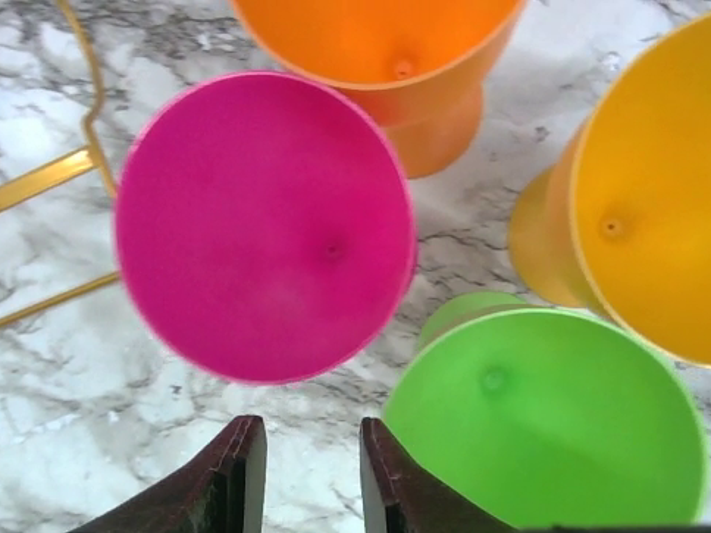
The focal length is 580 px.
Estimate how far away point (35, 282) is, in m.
0.351
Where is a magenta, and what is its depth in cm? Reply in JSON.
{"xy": [262, 225], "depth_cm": 23.1}
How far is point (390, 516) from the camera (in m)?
0.086
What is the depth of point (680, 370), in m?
0.293
